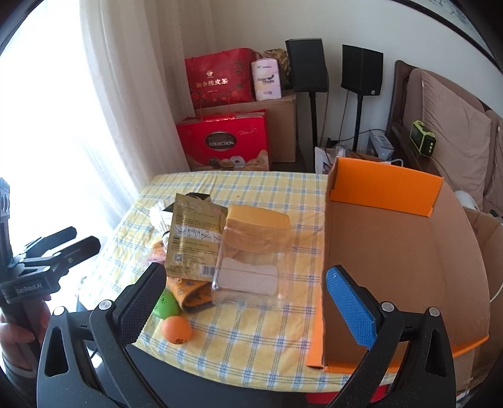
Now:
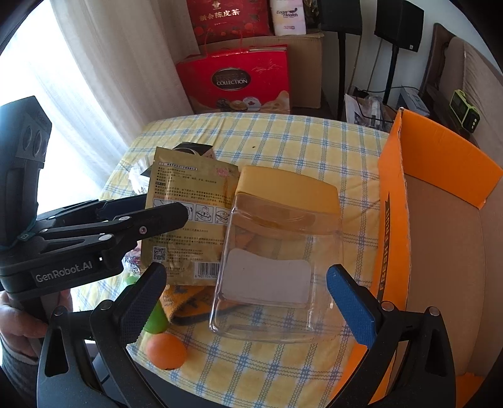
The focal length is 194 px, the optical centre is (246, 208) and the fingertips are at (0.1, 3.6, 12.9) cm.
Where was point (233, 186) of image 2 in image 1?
[224, 219]
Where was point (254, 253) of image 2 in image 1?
[239, 260]
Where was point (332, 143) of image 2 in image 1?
[294, 190]
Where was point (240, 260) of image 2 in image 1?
[230, 265]
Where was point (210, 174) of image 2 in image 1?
[209, 212]
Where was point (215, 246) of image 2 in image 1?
[213, 255]
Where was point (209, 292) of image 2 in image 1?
[209, 287]
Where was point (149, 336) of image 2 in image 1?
[162, 321]
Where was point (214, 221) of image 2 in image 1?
[213, 240]
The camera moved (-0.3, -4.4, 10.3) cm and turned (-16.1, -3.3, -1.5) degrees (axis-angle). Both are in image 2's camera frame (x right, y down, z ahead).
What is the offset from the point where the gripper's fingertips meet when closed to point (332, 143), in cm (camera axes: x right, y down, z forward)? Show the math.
In image 1: (294, 190)
Lens distortion: too large to triangulate
Depth ≈ 24.7 cm
Right of the camera ≈ 12.3 cm
Down from the camera ≈ -9.3 cm
Offset = (right, down, depth) - fingertips = (12.3, -9.3, 24.7) - (0.1, 3.6, 12.9) = (12.2, -12.9, 11.8) cm
Between the fingers? no
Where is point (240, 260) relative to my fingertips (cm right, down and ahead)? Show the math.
In image 1: (230, 265)
Lens distortion: small
Corrected for the turn = (230, 265) rotated by (16.1, 3.3, 1.5) degrees = (241, 209)
Parallax in y = 209 - 260 = -51 px
Pixels from centre = 209 - 208 = 1 px
Depth = (focal length × move down - pixels from centre × move ahead) / parallax = (194 × (-4.4) - 1 × 10.3) / (-51) = (-853.6 - 10.3) / (-51) = -863.9 / (-51) = 16.9 cm
Right of the camera ≈ -0.6 cm
Down from the camera ≈ 4.7 cm
Offset = (right, down, depth) - fingertips = (-0.6, 4.7, 16.9) - (0.1, 3.6, 12.9) = (-0.7, 1.1, 4.0) cm
Between the fingers? no
